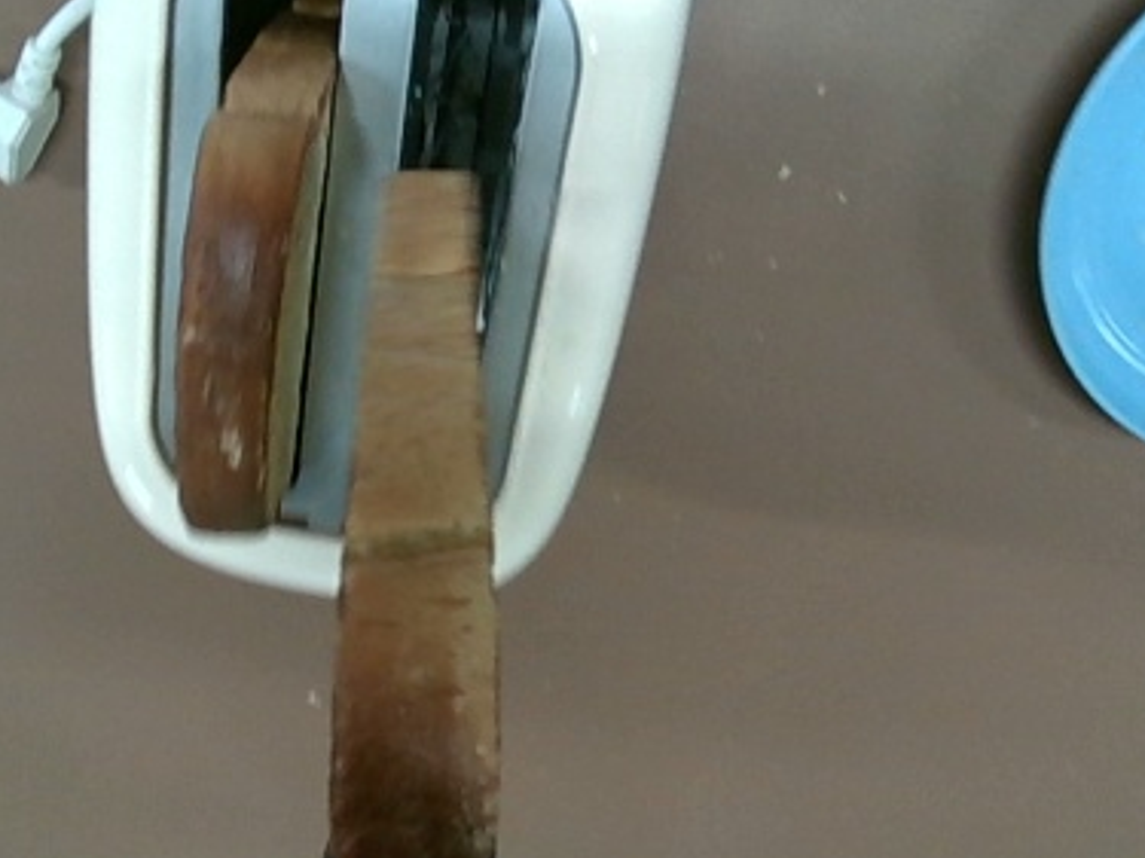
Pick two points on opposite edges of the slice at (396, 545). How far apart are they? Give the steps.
Actual size ~ 1.7 cm
Endpoints: (345, 544), (491, 548)
Apparent size = sqrt((491 - 345)**2 + (548 - 544)**2) = 146 px
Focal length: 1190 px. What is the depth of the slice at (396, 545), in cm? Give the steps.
Distance from the camera = focal length * actual size / apparent size = 1190 * 1.7 / 146 = 13.9 cm
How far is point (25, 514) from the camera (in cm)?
50.1
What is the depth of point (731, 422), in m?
0.459
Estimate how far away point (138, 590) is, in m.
0.514
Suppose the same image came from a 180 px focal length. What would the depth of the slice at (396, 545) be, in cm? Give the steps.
Distance from the camera = focal length * actual size / apparent size = 180 * 1.7 / 146 = 2.1 cm
